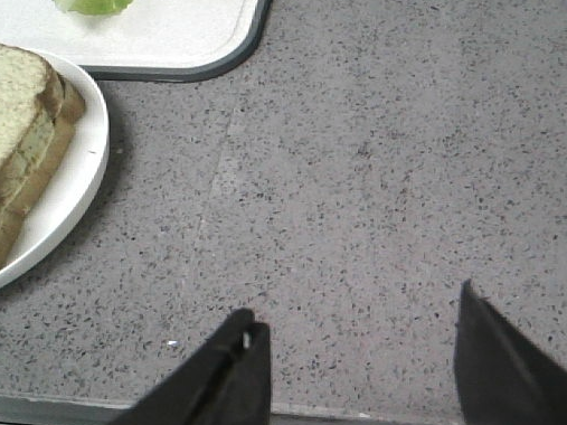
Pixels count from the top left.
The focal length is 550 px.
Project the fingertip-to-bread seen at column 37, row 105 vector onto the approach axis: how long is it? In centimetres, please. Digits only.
19.9
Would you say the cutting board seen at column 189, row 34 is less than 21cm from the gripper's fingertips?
no
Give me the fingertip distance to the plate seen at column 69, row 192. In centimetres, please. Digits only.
25.2
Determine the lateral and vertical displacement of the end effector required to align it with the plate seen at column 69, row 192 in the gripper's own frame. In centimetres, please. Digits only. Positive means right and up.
-16.0, -3.7
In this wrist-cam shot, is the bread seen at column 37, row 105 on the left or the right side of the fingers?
left
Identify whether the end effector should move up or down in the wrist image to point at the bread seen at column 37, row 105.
up
